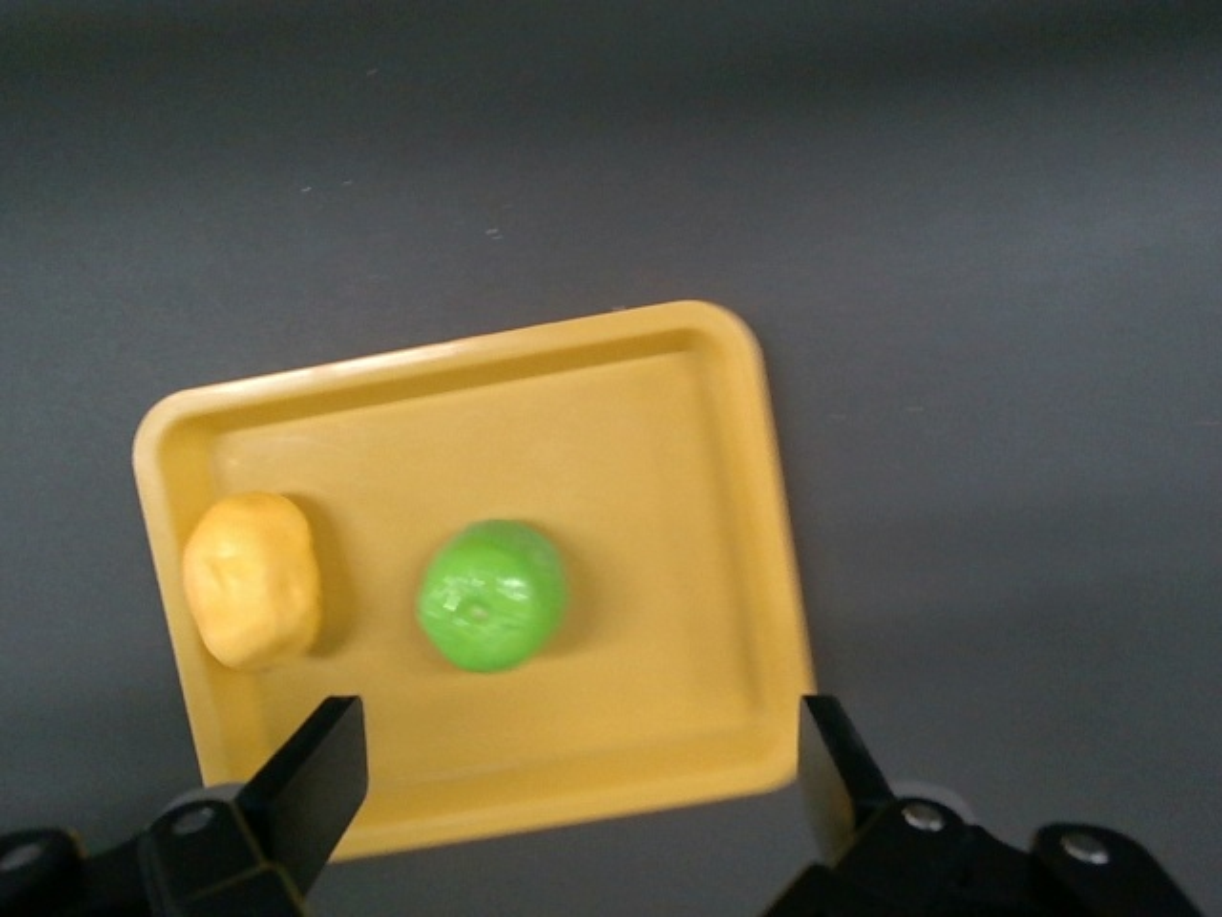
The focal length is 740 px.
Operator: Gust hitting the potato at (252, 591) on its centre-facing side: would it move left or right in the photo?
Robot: left
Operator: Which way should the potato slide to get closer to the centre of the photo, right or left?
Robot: right
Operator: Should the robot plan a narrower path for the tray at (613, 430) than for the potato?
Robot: no
